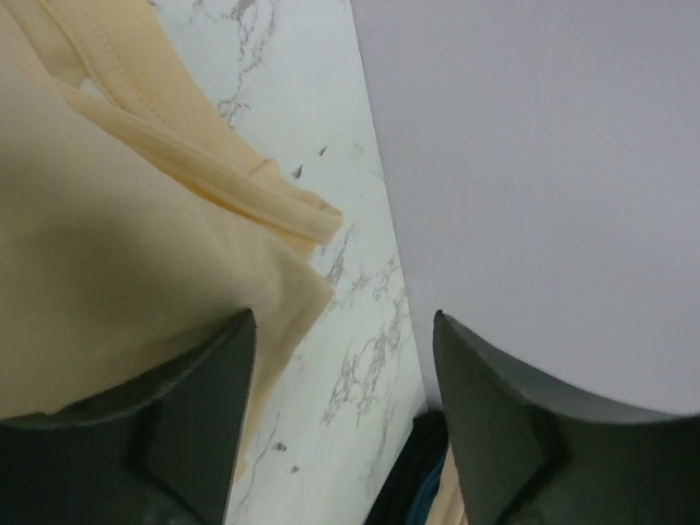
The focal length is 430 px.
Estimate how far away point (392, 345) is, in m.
0.35
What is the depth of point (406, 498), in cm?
36.2
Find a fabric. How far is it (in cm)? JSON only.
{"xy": [448, 503], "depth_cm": 34.2}
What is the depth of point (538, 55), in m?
0.22
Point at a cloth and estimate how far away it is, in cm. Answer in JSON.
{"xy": [427, 443], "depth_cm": 39.6}
